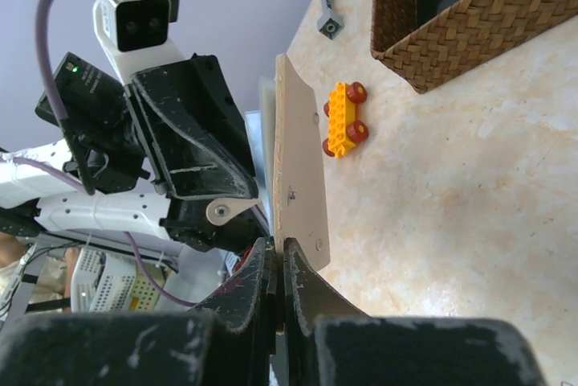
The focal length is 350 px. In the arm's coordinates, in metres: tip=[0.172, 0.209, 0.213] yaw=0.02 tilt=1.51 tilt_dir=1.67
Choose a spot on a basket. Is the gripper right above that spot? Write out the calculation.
Basket: at (479, 28)
Going straight down, the gripper lands at: (508, 319)
Gap right in the picture ≈ 0.078 m (measured parallel to the ground, though from here the point appears left of the landing spot)
Gap up in the picture ≈ 0.221 m
Picture right, in the arm's axes = (cos(yaw), sin(yaw)) = (cos(0.02), sin(0.02)) = (1.000, 0.020)
Picture up, in the arm's axes = (-sin(yaw), cos(yaw)) = (-0.020, 1.000)
Move = gap right · picture right + gap up · picture up = 0.078 · (1.000, 0.020) + 0.221 · (-0.020, 1.000) = (0.074, 0.223) m
Target = tip + move = (0.172, 0.209) + (0.074, 0.223) = (0.246, 0.432) m
Length of the move = √(0.074² + 0.223²) = 0.235 m
Lined up (within 0.02 m)? 0.235 ≥ 0.02, so no
